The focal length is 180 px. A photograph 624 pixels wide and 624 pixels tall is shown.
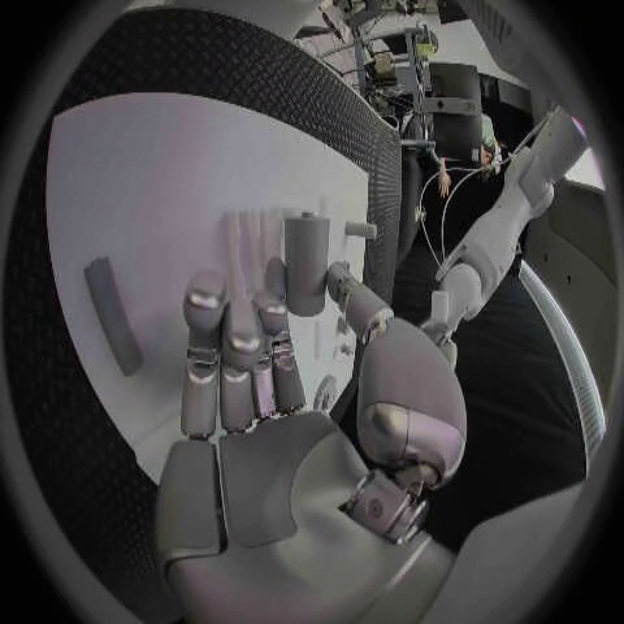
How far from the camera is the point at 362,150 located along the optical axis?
0.802ft

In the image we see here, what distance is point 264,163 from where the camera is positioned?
11.9 centimetres

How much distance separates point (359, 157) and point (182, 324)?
12.06 inches

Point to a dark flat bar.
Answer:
(113, 313)

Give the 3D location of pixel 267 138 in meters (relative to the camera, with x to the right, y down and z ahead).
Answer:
(-0.033, -0.112, 0.114)

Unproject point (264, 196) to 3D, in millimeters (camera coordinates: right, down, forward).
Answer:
(-34, -73, 127)

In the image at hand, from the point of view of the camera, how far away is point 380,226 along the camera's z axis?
37.7 centimetres

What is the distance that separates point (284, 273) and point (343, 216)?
0.450 ft

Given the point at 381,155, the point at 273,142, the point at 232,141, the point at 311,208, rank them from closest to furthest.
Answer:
the point at 232,141 < the point at 273,142 < the point at 311,208 < the point at 381,155

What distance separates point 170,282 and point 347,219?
0.745 feet

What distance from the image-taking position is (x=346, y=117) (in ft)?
0.64

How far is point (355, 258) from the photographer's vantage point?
0.932 ft

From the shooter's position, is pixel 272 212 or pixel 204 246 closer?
pixel 204 246

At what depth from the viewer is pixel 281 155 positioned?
12.9 centimetres

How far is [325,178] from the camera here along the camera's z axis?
0.597 feet

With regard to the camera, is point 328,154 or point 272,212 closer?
point 272,212

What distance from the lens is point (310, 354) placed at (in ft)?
0.76

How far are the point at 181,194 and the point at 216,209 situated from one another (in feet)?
0.08
